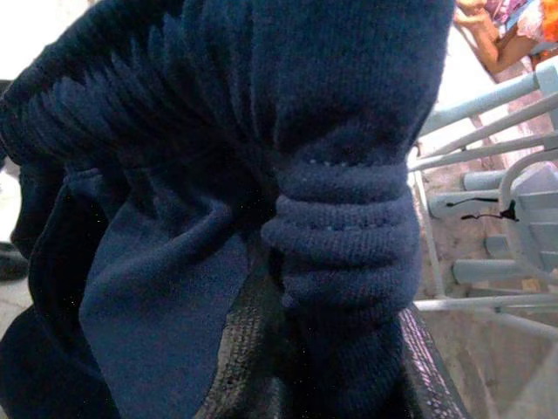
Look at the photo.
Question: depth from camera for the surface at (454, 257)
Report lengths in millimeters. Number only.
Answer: 1098

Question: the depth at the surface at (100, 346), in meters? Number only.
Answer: 0.114

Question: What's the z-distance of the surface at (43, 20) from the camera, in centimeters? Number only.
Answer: 68.5

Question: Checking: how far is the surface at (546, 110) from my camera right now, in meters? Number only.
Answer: 0.551

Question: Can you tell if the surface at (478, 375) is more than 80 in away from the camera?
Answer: no

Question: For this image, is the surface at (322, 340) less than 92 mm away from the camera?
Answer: yes

